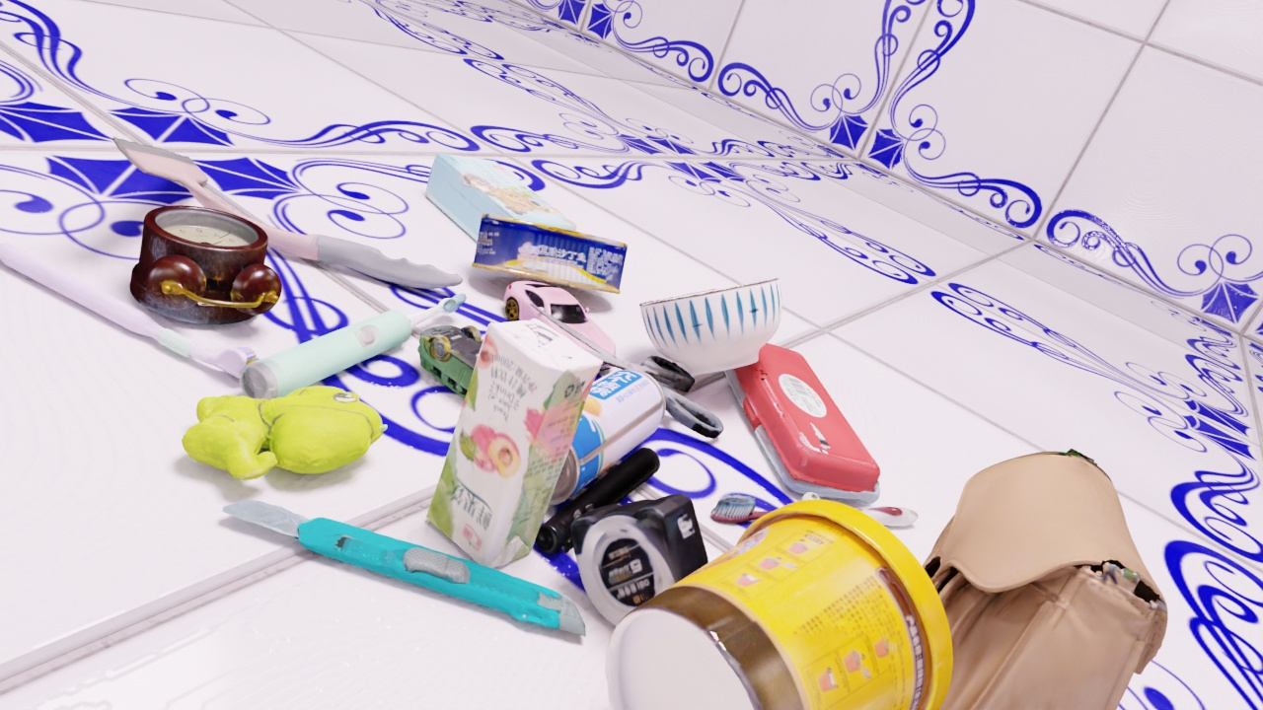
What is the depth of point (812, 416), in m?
0.722
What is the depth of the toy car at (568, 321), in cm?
75.0
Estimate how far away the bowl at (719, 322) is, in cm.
74.7
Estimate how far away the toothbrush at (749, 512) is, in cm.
63.7
